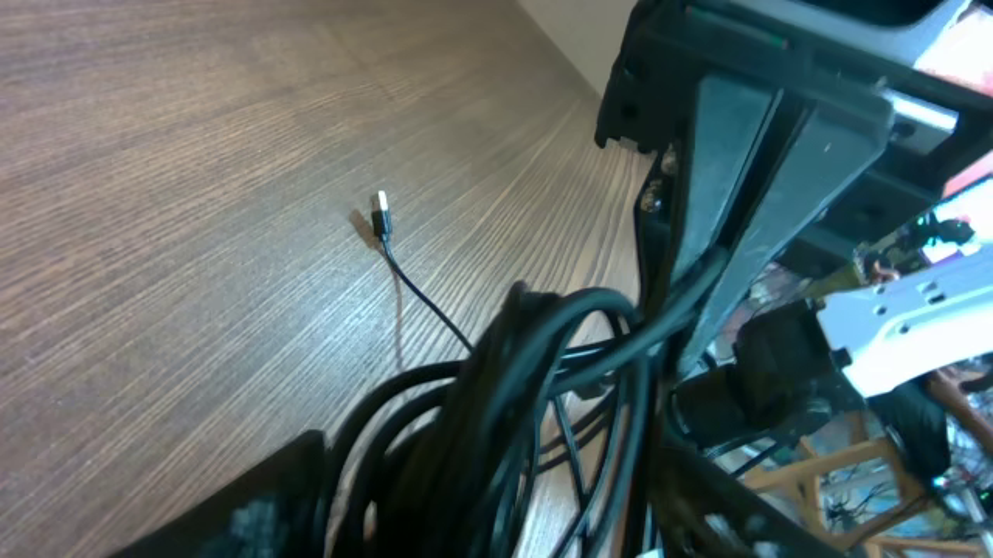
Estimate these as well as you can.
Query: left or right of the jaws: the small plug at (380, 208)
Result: left
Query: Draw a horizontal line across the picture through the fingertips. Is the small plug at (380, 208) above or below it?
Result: above
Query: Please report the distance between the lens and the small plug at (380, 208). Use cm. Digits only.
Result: 37
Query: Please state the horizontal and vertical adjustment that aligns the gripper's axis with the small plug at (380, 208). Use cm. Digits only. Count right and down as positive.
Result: [-8, 4]
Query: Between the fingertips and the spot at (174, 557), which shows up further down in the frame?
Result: the spot at (174, 557)
